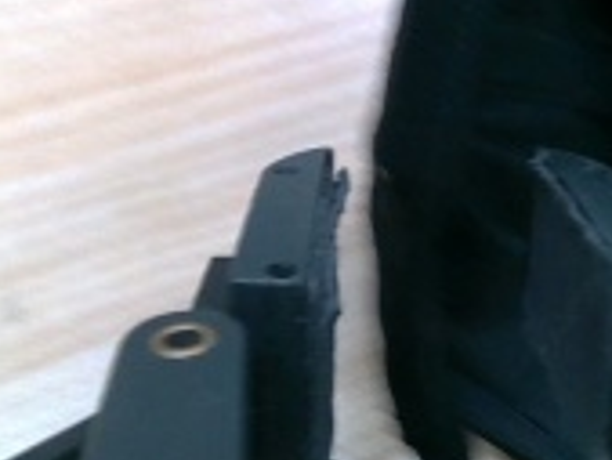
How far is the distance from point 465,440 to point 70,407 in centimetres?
8.5

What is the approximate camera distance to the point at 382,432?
0.17 m

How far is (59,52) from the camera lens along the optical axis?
23.2cm

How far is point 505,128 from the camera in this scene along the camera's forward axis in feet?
0.64

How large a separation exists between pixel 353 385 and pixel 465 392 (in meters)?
0.03

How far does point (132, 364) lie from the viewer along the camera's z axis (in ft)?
0.22

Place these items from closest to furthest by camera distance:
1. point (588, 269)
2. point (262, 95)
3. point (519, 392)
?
point (588, 269), point (519, 392), point (262, 95)

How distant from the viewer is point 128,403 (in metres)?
0.06

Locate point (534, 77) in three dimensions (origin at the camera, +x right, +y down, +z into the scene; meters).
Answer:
(0.058, -0.038, 0.193)

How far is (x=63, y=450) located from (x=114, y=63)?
7.06 inches

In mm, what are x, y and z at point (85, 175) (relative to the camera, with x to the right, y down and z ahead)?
(-57, -15, 209)

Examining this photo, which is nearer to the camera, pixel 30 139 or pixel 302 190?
pixel 302 190

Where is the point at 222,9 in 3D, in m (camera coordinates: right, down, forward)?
(-0.026, -0.069, 0.244)

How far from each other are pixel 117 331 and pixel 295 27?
0.11 meters

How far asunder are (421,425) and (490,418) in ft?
0.06

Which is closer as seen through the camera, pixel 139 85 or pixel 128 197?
pixel 128 197

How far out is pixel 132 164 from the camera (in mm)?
211

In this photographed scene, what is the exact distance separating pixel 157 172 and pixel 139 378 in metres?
0.15

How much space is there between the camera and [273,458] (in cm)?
8.0

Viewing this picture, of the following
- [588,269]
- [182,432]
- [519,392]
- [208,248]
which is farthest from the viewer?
[208,248]

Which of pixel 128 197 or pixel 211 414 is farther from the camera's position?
pixel 128 197

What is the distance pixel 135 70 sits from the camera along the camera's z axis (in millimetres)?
229

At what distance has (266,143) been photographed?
8.53 inches
